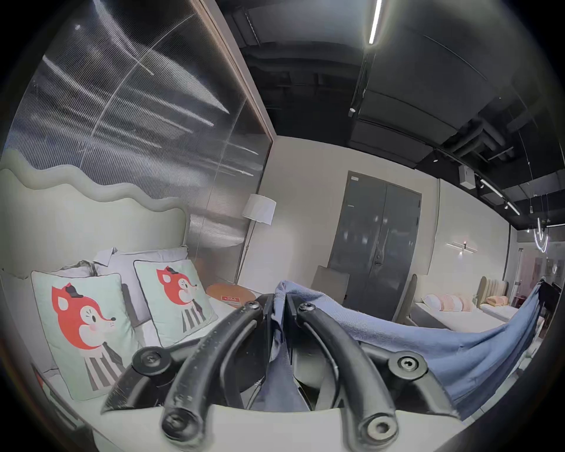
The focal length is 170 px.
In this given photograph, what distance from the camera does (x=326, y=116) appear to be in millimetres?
2689

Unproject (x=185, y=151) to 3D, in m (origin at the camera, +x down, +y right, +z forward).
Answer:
(-0.569, -0.747, 1.059)

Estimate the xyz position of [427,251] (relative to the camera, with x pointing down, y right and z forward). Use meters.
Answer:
(0.449, 2.522, 2.197)

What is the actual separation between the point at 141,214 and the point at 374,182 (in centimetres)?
299.7

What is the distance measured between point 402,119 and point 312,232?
2.088 meters

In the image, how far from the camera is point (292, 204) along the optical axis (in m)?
2.658

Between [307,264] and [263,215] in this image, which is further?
[307,264]

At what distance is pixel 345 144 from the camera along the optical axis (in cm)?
257.6

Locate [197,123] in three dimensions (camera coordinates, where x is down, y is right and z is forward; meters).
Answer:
(-0.832, -0.691, 1.077)

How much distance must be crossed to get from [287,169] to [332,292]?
2041mm

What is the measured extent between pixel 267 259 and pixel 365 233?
1.633 m

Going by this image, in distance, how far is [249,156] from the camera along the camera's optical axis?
7.132ft

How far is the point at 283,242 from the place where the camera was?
8.586 ft

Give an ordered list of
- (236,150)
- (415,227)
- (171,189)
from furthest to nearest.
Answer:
(415,227) > (236,150) > (171,189)

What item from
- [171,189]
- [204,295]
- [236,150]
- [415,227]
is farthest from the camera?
[415,227]

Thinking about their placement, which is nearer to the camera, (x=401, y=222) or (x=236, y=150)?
(x=236, y=150)

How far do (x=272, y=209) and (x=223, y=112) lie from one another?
3.974 feet

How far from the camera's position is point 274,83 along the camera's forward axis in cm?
241.7

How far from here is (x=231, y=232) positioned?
85.00 inches

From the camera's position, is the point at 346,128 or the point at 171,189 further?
the point at 346,128

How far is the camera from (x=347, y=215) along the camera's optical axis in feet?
8.283

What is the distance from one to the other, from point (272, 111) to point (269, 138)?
87.9cm

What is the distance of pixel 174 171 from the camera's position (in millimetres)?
1014
